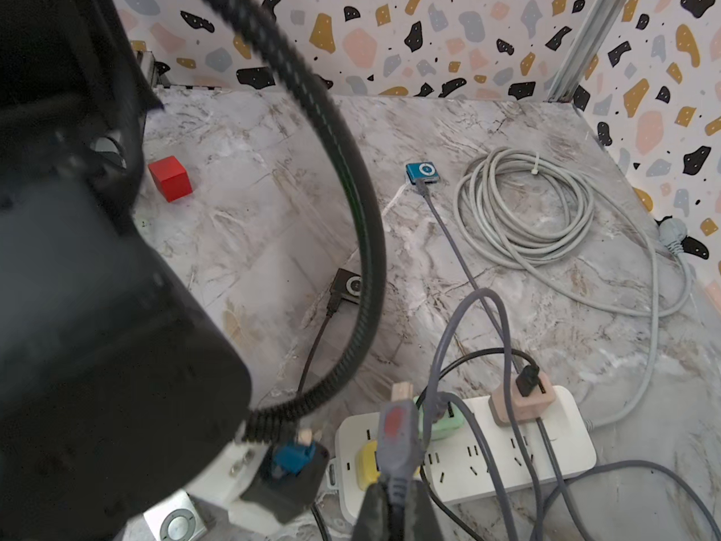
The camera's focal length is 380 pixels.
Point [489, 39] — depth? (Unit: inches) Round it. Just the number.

26

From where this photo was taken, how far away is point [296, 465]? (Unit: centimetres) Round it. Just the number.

19

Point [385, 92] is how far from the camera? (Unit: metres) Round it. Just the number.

0.71

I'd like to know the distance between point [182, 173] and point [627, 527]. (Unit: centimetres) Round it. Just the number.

55

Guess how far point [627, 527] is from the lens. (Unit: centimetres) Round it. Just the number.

32

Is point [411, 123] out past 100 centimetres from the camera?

Nope

